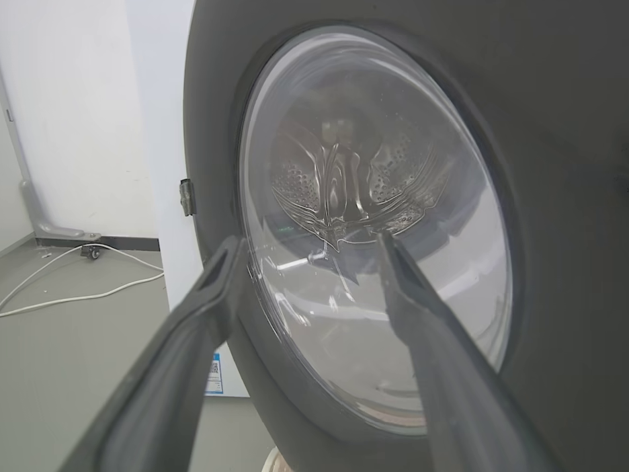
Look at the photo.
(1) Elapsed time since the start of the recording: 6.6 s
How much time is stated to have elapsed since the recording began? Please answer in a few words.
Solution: 6.6 seconds
(2) How far is the spot at (46, 360) located from the spot @ (79, 113) (millimeters)?
Solution: 694 millimetres
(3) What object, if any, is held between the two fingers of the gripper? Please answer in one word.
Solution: Nothing
(4) How much larger is the depth of the spot @ (79, 113) than that of the spot at (218, 386) (millimeters)?
Solution: 317 millimetres
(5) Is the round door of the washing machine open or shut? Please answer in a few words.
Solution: It is open.
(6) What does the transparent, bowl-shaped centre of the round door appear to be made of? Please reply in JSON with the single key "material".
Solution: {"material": "glass"}
